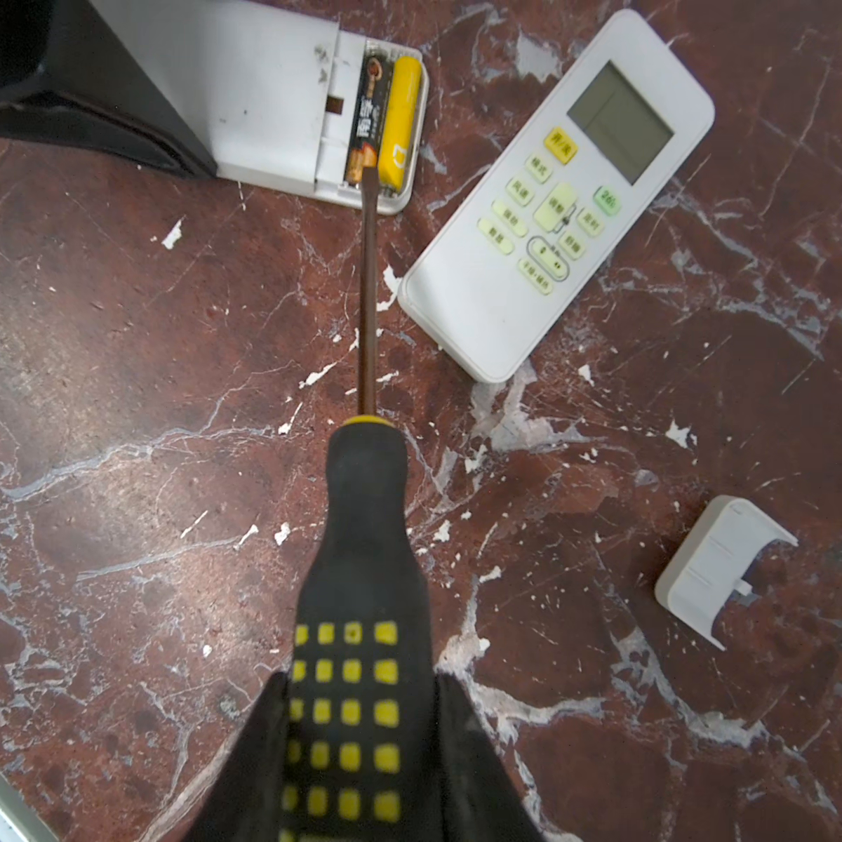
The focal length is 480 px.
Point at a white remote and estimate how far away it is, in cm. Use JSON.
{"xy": [623, 118], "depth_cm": 17.8}
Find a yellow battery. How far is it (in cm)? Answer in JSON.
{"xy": [403, 97], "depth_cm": 17.2}
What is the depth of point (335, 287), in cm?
18.9
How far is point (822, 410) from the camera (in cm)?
21.2
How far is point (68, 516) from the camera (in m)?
0.19
